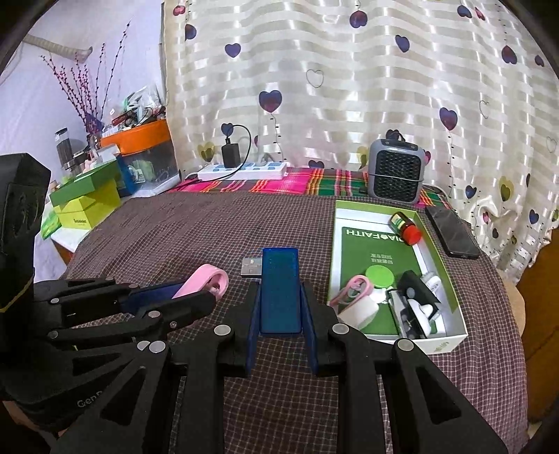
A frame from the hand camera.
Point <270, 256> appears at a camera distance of 4.8 inches.
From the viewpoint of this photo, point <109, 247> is 13.1 inches away.
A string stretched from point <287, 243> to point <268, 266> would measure 7.8 inches.
